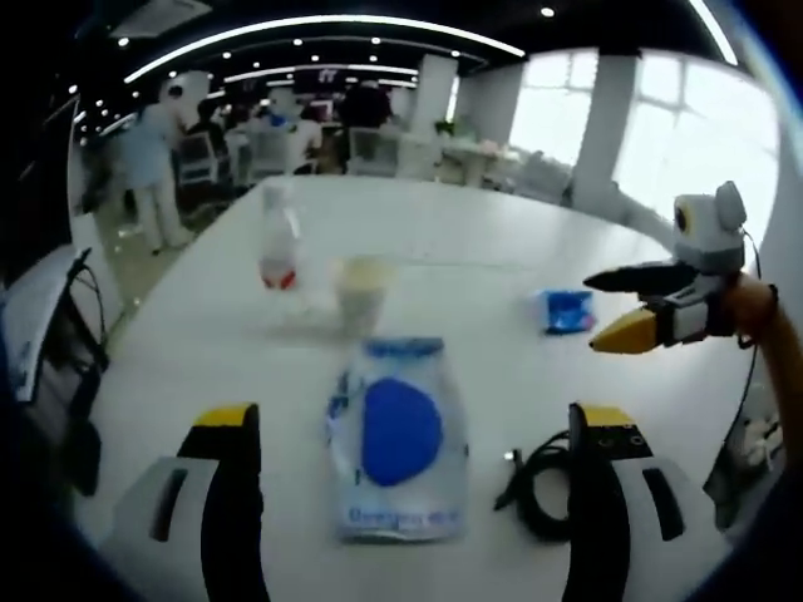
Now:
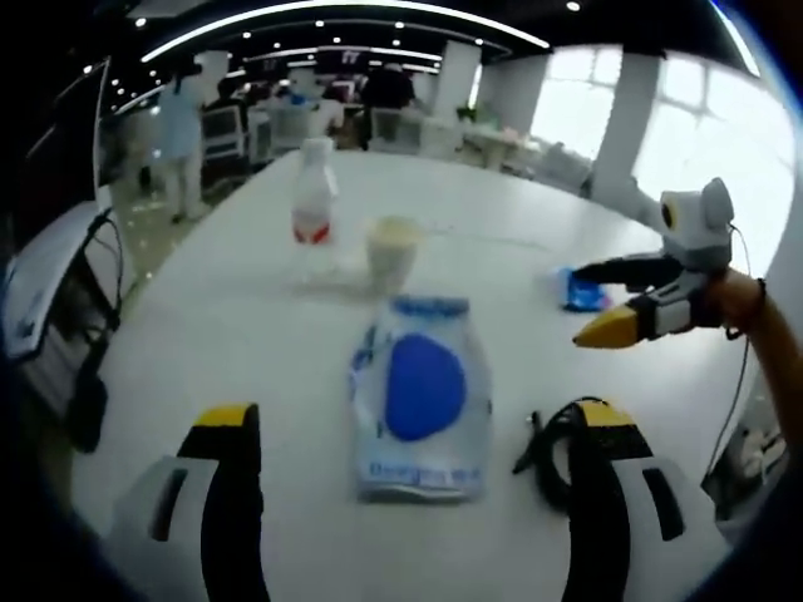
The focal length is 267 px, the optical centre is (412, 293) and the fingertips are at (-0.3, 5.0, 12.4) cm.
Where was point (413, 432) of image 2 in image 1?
[390, 476]
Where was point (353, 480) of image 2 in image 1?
[333, 526]
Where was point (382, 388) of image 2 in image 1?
[357, 434]
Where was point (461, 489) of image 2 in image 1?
[440, 531]
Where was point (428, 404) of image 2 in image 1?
[404, 448]
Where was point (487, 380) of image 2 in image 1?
[463, 422]
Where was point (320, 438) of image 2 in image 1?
[301, 484]
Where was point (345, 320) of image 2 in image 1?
[319, 362]
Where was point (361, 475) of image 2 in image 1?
[341, 521]
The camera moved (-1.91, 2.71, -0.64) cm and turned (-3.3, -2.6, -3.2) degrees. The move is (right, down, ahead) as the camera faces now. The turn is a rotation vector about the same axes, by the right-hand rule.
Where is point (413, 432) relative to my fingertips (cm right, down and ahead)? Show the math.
In image 1: (390, 476)
Lens distortion: too large to triangulate
Estimated depth ≈ 19.6 cm
Right of the camera ≈ 0.1 cm
Down from the camera ≈ 11.2 cm
Offset = (right, down, depth) - fingertips = (0.1, 11.2, 19.6) - (-0.3, 5.0, 12.4) = (0.4, 6.2, 7.2) cm
Between the fingers? no
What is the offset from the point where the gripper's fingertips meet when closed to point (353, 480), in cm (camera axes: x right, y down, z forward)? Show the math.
In image 1: (333, 526)
Lens distortion: too large to triangulate
Estimated depth ≈ 16.4 cm
Right of the camera ≈ -4.5 cm
Down from the camera ≈ 14.4 cm
Offset = (right, down, depth) - fingertips = (-4.5, 14.4, 16.4) - (-0.3, 5.0, 12.4) = (-4.2, 9.4, 4.0) cm
Between the fingers? no
